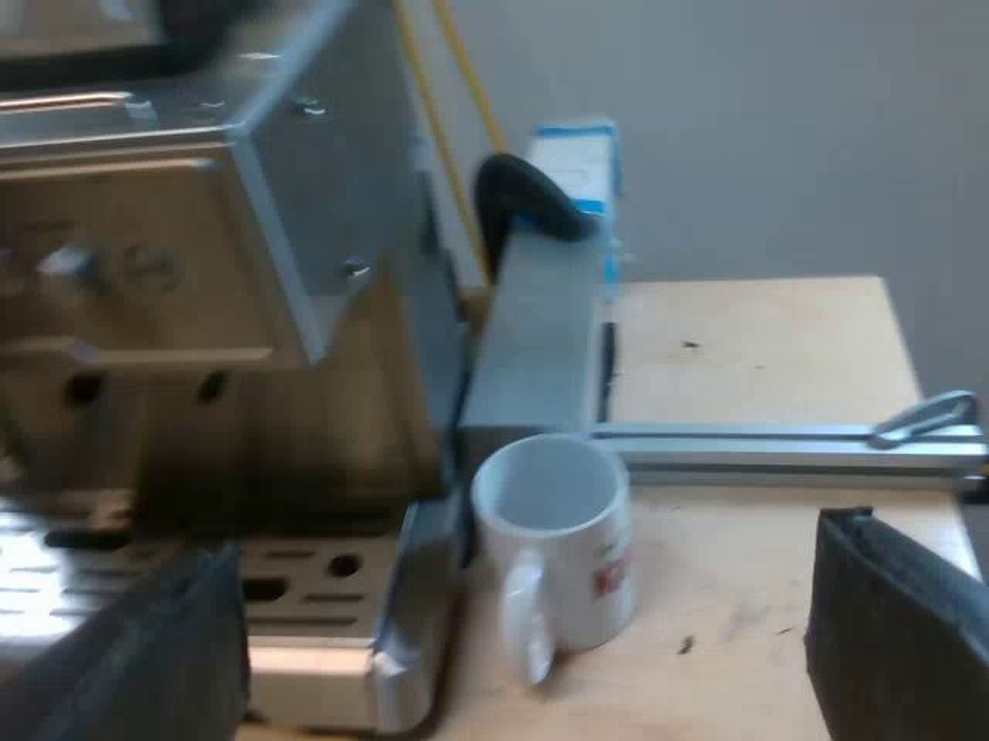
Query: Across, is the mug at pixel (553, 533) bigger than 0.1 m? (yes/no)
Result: No
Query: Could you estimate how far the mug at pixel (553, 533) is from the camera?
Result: ~46 cm
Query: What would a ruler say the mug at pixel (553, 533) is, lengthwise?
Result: ~12 cm
